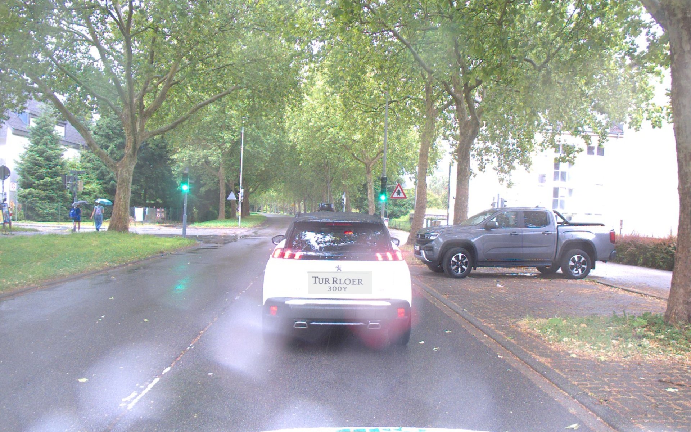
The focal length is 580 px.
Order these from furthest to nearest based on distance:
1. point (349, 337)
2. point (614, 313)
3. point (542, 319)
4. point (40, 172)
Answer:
point (40, 172) → point (614, 313) → point (542, 319) → point (349, 337)

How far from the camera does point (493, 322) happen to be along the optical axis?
856 centimetres

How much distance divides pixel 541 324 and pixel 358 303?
320 cm

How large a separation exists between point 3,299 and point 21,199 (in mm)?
42698

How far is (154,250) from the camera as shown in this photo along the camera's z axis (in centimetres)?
1976

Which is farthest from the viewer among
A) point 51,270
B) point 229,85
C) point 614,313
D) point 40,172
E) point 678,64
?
point 40,172

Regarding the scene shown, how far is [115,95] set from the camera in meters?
29.6

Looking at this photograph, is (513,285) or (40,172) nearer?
(513,285)

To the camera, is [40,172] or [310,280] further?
[40,172]

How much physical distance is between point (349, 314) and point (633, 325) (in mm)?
3931

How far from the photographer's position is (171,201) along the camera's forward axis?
227 feet

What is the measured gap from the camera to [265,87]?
29415 millimetres

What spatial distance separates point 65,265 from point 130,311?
5.71 m

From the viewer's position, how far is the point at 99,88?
30.6 m

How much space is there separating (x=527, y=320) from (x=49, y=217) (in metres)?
48.0

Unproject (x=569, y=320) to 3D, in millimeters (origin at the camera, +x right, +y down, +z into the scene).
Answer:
(3133, 1482, 8344)

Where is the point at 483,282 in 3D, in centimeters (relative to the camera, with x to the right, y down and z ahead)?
(322, 161, 1415)

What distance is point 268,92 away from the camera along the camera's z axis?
31488 mm

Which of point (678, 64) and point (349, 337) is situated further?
point (678, 64)

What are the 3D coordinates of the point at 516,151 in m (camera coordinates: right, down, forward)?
(8.46, -2.96, 29.72)

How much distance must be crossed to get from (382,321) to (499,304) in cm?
467

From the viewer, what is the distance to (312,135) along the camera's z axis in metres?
48.7

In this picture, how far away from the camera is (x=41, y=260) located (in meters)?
14.6
